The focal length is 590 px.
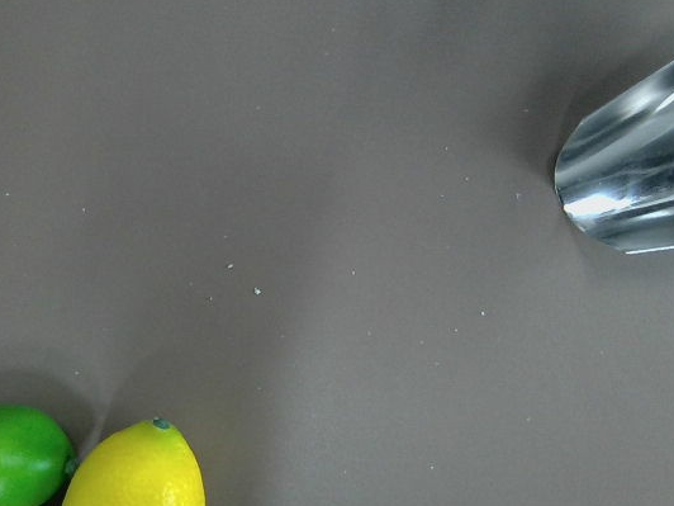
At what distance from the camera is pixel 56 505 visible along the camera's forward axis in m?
0.300

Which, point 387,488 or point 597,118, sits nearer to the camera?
point 597,118

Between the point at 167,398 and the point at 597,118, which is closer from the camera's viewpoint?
the point at 597,118

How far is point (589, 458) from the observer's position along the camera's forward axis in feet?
1.029

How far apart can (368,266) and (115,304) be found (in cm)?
13.5

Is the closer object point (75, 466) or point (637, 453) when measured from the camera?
point (75, 466)

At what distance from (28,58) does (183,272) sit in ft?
0.445

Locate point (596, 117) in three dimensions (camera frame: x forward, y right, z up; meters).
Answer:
(0.288, 0.125, 0.066)

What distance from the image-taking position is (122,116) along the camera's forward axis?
30.0cm

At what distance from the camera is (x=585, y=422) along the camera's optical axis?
31.2cm

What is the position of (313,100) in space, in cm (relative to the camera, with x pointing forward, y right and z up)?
(29.9, -1.2, 7.8)

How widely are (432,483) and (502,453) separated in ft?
0.133

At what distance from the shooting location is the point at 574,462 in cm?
31.4

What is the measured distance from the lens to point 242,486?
316 millimetres

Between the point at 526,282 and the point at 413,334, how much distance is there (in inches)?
2.51

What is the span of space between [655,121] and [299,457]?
247 mm

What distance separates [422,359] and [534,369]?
2.29 inches

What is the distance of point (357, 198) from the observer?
303mm

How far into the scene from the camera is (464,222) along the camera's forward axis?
0.996 feet

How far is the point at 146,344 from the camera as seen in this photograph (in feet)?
1.017

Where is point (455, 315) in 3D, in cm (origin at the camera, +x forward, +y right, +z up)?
(30.8, 6.2, -3.2)
